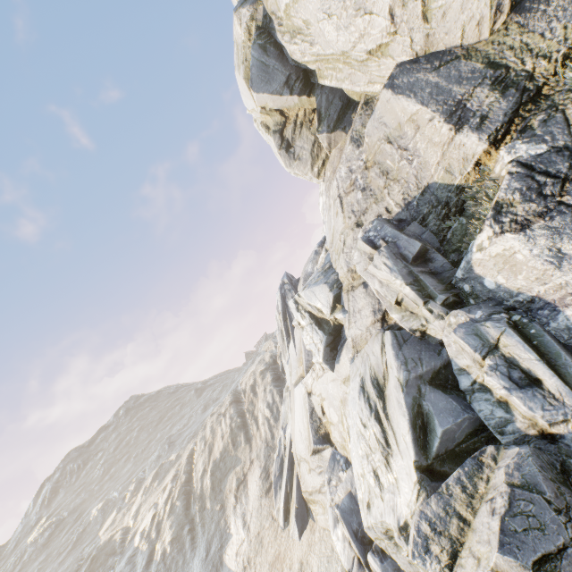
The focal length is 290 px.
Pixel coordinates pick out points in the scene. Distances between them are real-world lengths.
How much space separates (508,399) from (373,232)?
5.87 meters

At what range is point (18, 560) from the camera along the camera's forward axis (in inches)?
2242

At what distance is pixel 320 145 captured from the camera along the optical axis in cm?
1725

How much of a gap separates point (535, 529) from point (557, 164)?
6.59 meters

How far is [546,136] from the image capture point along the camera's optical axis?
6.24m

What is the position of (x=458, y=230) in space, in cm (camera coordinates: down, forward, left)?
(-160, 818, -495)

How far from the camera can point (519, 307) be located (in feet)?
21.4

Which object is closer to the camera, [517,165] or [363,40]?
[517,165]

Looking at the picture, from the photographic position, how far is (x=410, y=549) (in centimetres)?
558

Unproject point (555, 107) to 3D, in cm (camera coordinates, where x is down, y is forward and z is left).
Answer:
(-393, 630, -594)

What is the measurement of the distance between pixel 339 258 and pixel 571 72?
9334mm

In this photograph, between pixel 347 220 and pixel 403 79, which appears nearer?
pixel 403 79

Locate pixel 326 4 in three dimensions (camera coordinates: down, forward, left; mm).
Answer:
(-9960, 10102, -1436)

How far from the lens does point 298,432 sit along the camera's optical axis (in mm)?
17984

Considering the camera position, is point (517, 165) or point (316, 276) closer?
point (517, 165)

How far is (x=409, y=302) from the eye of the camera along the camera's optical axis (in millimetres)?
8500

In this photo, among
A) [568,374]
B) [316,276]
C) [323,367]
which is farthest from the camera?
[316,276]

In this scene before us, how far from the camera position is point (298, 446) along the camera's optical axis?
17.8m

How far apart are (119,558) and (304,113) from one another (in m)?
45.3

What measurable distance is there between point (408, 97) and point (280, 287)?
1656 centimetres

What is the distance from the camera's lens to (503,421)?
6223mm

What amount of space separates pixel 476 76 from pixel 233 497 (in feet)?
103

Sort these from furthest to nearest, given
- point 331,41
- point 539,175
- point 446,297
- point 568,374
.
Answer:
1. point 331,41
2. point 446,297
3. point 539,175
4. point 568,374
